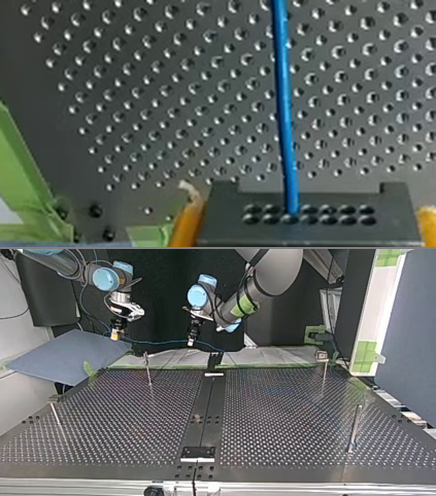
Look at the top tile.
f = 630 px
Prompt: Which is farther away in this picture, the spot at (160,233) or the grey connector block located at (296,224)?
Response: spot at (160,233)

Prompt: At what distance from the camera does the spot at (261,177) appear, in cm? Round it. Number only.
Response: 49

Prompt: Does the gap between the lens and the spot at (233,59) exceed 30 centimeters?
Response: Yes.

